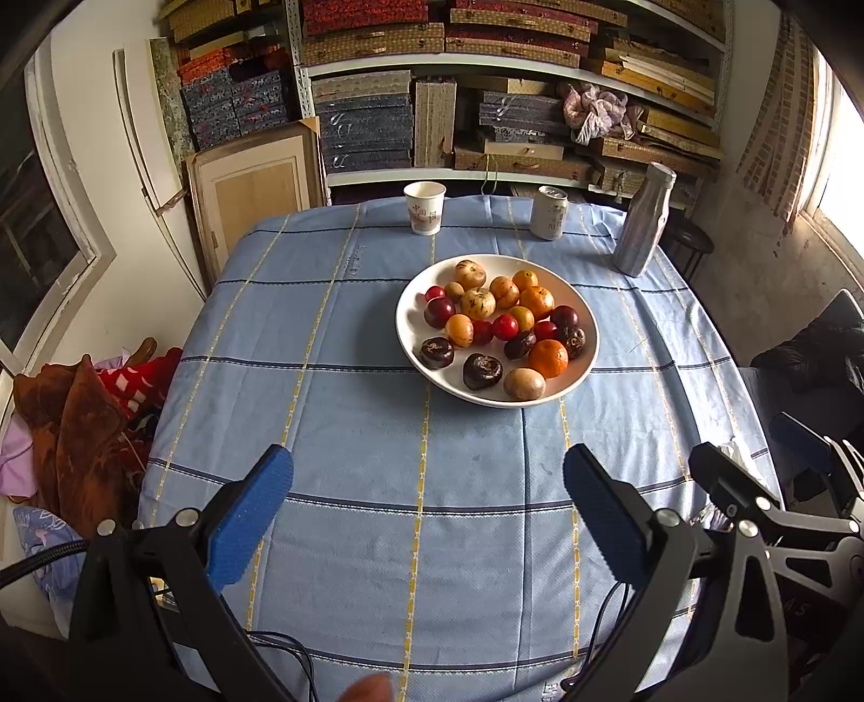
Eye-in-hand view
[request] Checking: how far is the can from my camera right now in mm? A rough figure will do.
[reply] 519
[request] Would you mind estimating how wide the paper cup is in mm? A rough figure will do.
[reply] 60
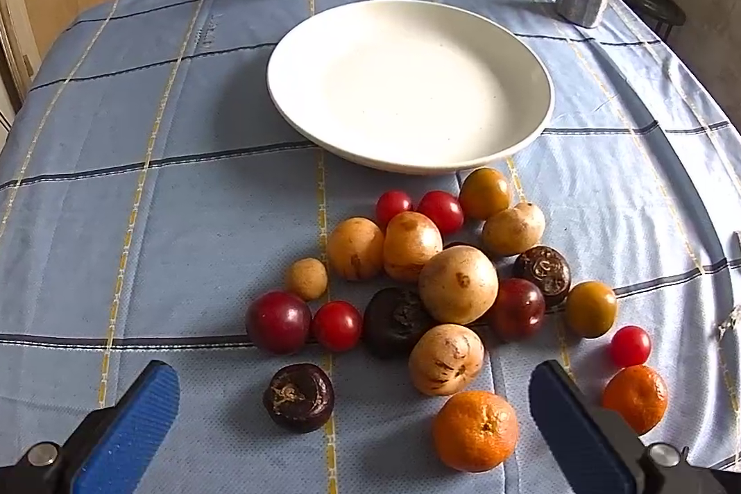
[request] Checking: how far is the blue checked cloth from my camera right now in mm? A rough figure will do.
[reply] 315
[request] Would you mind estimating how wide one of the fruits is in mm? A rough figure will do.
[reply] 46
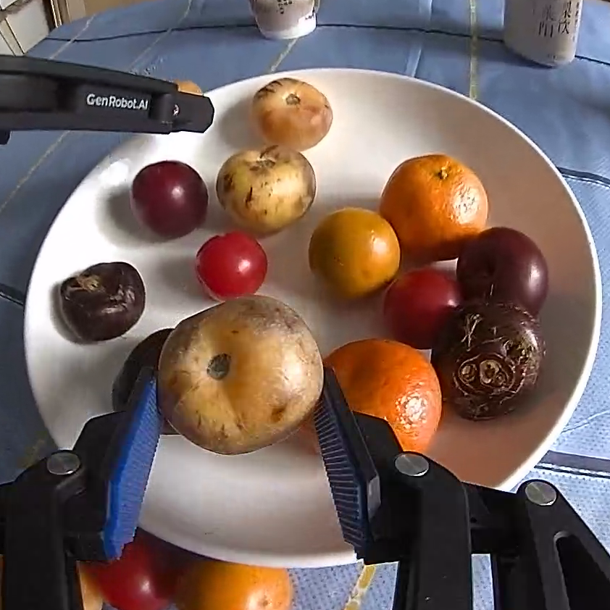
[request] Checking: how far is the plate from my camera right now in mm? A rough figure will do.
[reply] 174
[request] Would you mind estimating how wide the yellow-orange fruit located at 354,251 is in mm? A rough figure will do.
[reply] 34
